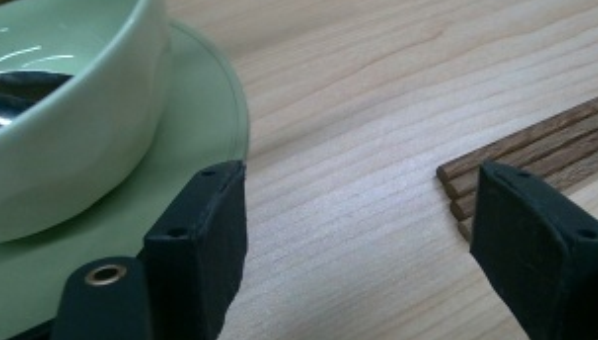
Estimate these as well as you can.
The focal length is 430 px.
proximity winner the green saucer @ column 196, row 129 vs point column 437, row 46: The green saucer @ column 196, row 129.
Euclidean distance point column 245, row 56 to the green saucer @ column 196, row 129: 47 mm.
camera depth of point column 531, row 119: 171 mm.
depth order point column 89, row 20 vs point column 245, row 56 - farther: Point column 245, row 56.
